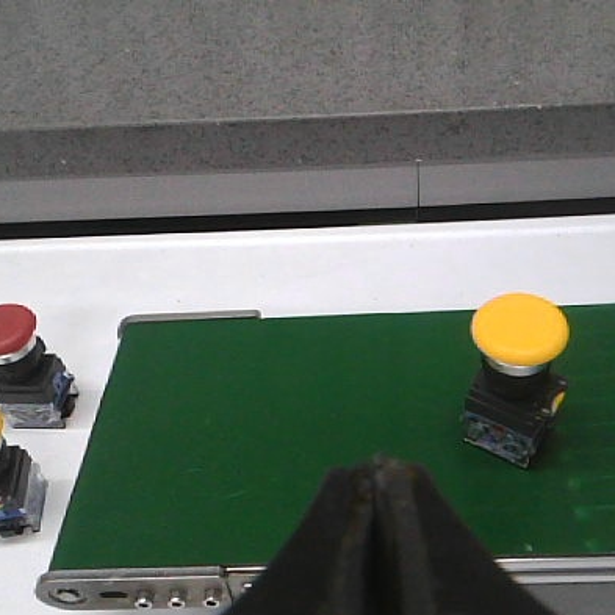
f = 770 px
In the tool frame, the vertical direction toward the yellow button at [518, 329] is down.
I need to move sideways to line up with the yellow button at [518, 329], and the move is 6.6 cm right.
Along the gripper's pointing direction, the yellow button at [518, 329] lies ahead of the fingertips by 20.6 cm.
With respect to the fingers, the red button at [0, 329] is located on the left.
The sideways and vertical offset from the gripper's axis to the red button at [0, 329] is 19.5 cm left and 6.8 cm down.
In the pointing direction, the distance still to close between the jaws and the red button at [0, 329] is 30.2 cm.
